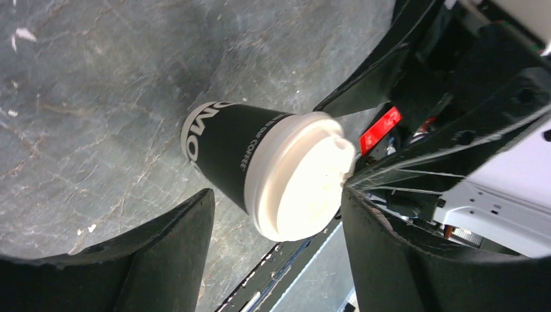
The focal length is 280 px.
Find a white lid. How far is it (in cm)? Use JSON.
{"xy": [301, 168], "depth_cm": 15.5}
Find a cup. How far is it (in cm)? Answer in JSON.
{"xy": [274, 156], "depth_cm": 15.4}
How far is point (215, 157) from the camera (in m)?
0.190
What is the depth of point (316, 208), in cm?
18.2
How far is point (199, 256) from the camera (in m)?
0.117
